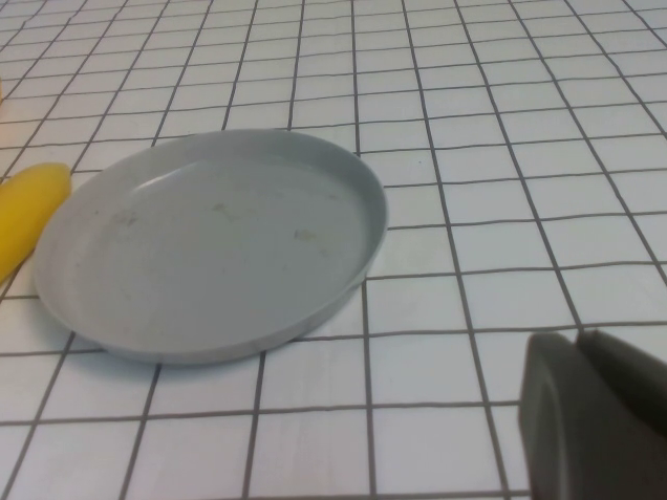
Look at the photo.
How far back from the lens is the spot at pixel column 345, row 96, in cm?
The depth is 45.4 cm.
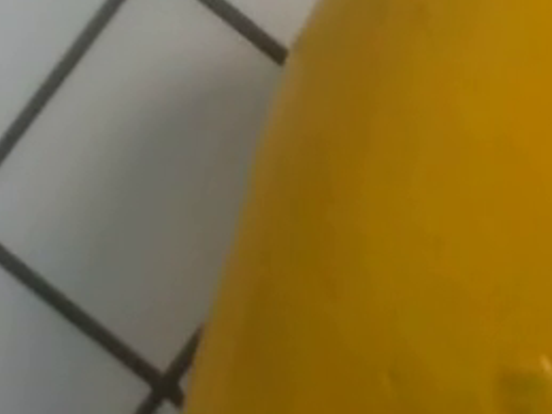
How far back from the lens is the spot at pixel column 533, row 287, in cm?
The depth is 12.2 cm.
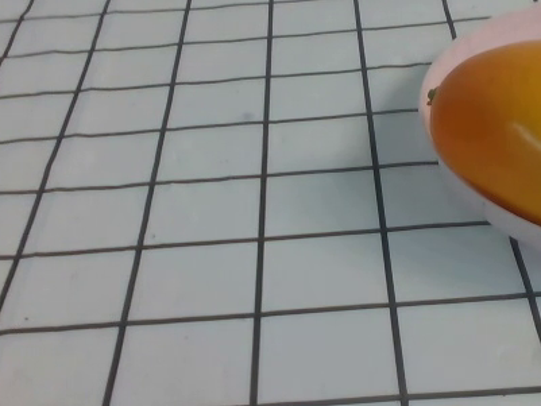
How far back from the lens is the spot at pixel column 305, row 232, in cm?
The depth is 31.2 cm.
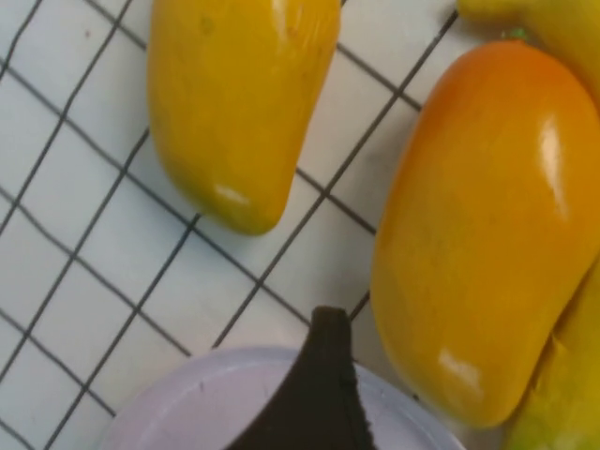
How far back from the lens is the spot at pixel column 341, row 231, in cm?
The depth is 23.0 cm.
